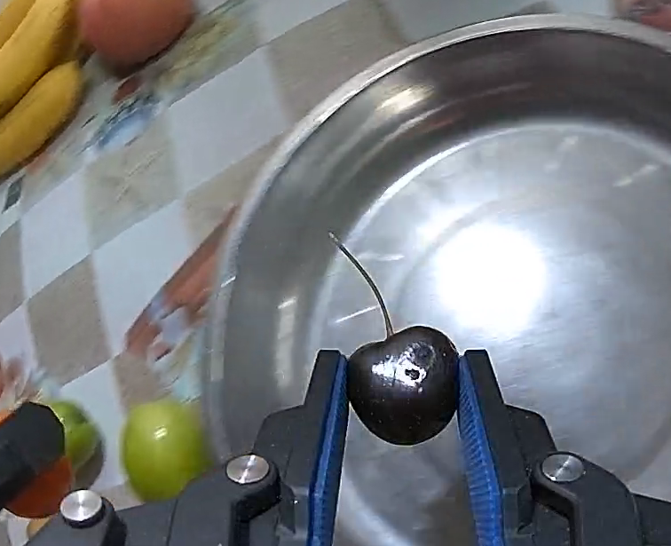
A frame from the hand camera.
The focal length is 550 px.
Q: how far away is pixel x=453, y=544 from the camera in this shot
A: Approx. 17.4 cm.
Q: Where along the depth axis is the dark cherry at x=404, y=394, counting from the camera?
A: Approx. 11.4 cm.
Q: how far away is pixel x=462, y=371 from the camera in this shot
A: Approx. 11.5 cm.
